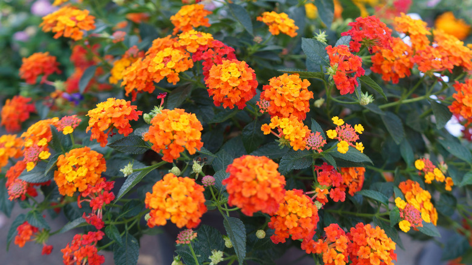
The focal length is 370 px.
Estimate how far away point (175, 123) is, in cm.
25.6
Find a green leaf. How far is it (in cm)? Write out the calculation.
Pixel: (130, 145)
Endpoints: (108, 144), (148, 146)
Apparent span = sqrt((148 - 108)**2 + (146 - 144)**2) = 40 px
Actual span ~ 3.1 cm
Distance = focal length * actual span / apparent span = 370 * 3.1 / 40 = 28.7 cm
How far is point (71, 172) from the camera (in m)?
0.284
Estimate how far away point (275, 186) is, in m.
0.231
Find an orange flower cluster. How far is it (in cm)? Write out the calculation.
Pixel: (175, 202)
Endpoints: (145, 203), (204, 201)
Apparent span = sqrt((204 - 145)**2 + (203 - 201)**2) = 59 px
Actual span ~ 3.9 cm
Distance = focal length * actual span / apparent span = 370 * 3.9 / 59 = 24.5 cm
